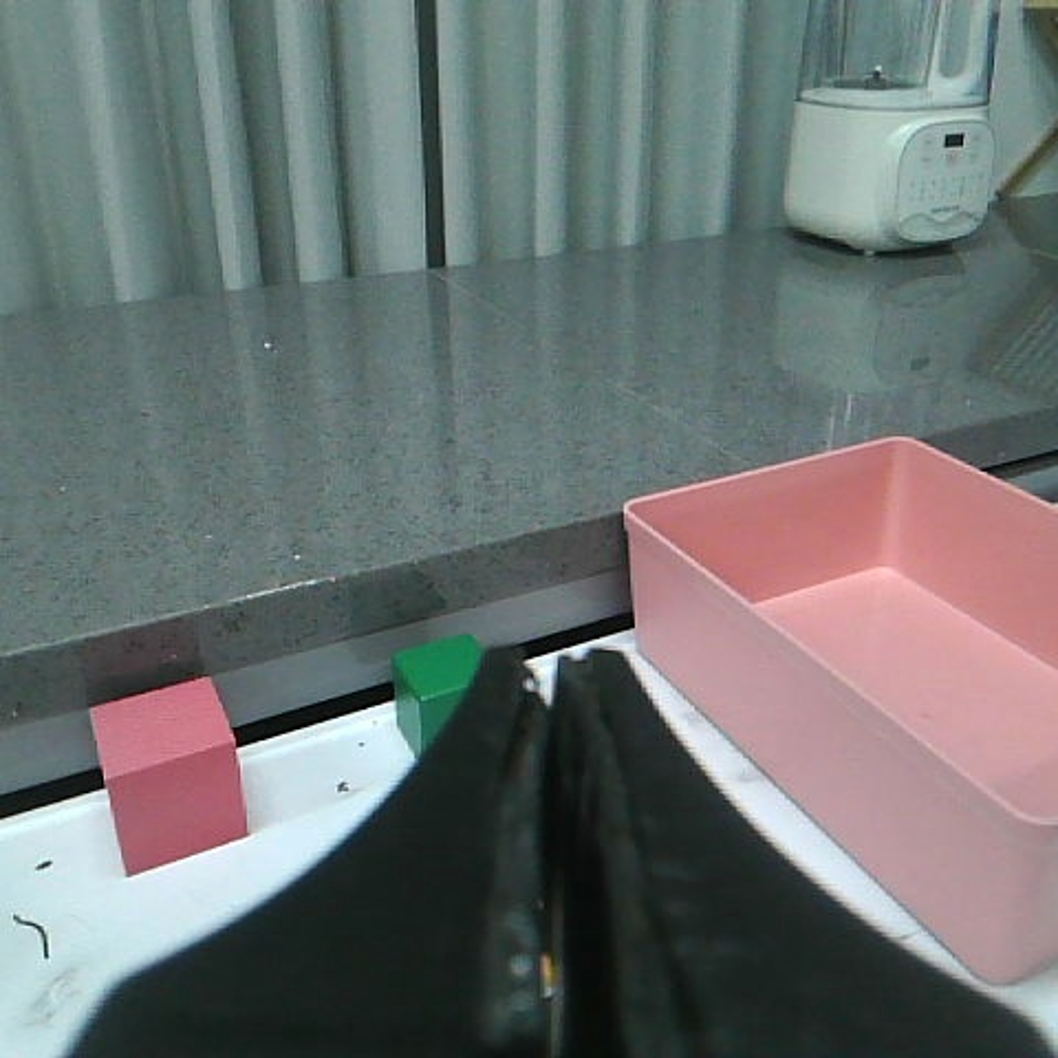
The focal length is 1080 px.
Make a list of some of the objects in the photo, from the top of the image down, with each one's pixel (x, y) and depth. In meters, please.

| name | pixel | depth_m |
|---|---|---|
| white blender | [893, 137] | 1.215 |
| green block | [430, 679] | 0.590 |
| red block | [168, 757] | 0.516 |

